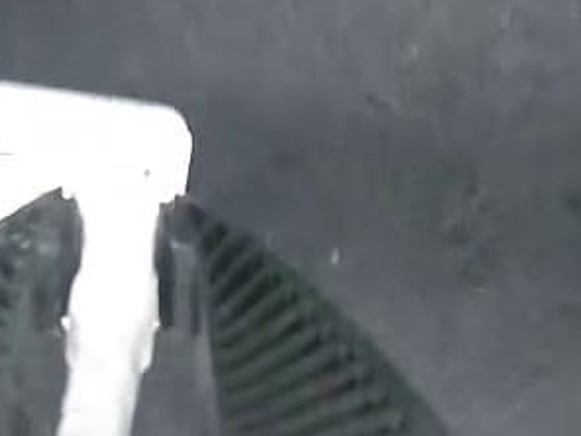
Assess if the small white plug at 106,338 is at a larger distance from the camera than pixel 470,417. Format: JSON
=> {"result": false}
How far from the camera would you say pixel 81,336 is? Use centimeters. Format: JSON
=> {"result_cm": 12.6}
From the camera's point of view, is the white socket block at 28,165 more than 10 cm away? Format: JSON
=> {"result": true}
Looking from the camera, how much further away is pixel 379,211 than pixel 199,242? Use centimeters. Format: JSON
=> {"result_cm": 3.2}
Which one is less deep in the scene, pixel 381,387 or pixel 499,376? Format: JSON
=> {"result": "pixel 381,387"}
